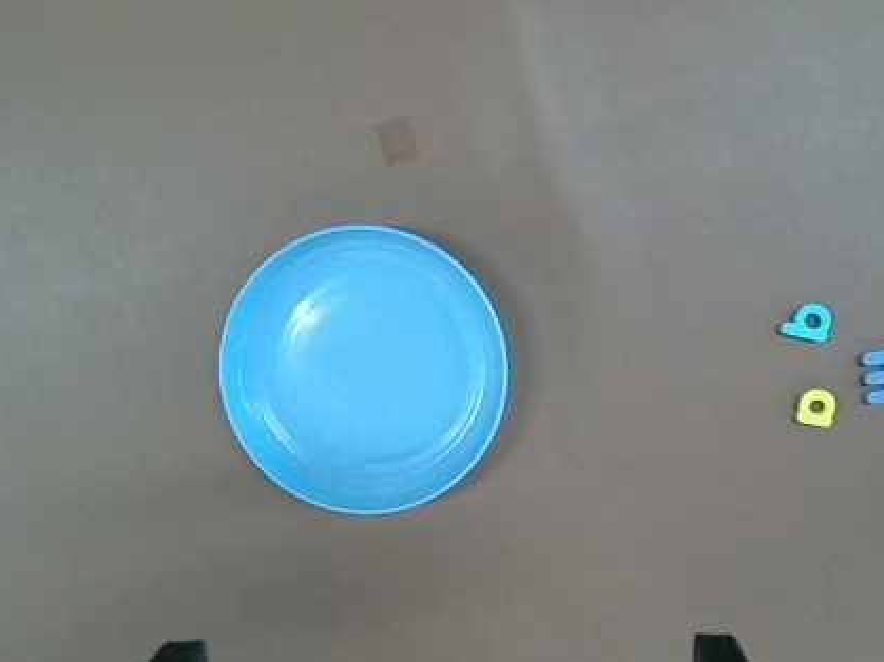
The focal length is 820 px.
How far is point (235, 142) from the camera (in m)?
0.567
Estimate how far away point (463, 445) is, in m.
0.567
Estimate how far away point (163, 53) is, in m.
0.562
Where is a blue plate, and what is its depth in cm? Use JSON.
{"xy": [363, 372], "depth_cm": 57.4}
